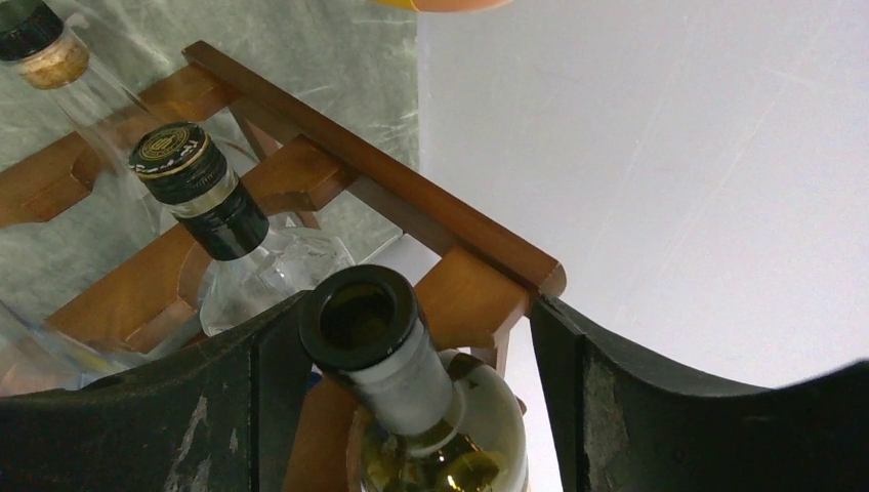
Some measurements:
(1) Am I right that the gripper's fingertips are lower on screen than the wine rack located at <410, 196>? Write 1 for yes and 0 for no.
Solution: 1
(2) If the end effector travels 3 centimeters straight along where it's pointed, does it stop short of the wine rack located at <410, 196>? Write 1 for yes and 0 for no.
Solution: 1
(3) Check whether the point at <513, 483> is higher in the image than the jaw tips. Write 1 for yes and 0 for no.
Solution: 0
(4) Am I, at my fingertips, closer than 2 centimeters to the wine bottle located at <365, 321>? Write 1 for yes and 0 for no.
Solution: 0
